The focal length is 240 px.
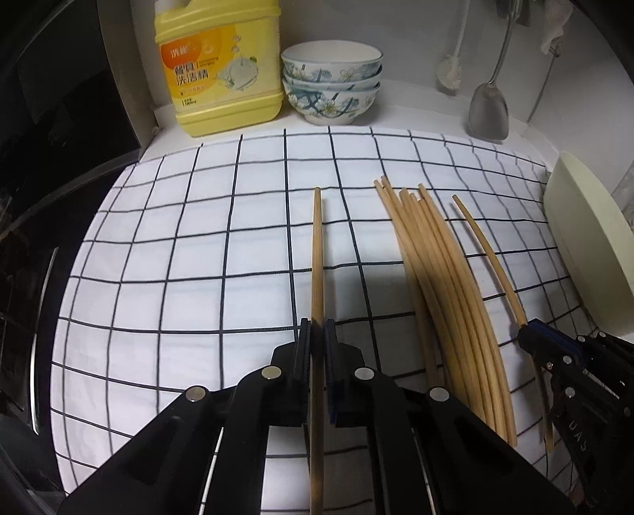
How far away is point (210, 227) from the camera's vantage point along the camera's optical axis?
0.18m

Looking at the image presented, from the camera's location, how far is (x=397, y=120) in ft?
0.95

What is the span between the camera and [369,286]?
157 millimetres

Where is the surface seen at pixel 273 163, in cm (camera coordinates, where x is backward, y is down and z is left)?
(-21.2, -9.5, 4.1)

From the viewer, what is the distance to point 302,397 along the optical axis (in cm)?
6.9

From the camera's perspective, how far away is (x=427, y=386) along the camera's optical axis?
0.405 feet

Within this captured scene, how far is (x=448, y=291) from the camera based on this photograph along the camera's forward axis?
15.3 cm

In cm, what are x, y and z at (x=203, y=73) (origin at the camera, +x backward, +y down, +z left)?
(-17.9, -20.5, 12.2)

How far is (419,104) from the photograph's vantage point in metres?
0.32

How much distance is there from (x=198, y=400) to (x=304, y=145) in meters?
0.23

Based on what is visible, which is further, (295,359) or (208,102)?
(208,102)

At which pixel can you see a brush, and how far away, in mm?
(450, 75), 256 mm

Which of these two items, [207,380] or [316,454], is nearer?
[316,454]

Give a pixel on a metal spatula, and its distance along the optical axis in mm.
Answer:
[489, 107], 237 mm

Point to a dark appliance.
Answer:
(52, 159)

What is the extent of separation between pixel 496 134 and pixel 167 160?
18.60 inches

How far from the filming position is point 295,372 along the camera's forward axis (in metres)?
0.08

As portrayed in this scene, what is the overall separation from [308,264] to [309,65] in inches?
7.68

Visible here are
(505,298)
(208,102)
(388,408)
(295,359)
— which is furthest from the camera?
(208,102)

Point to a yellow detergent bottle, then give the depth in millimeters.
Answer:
[222, 67], 181 millimeters

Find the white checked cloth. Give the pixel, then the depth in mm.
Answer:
(178, 277), 156 mm

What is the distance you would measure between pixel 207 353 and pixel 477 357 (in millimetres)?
174
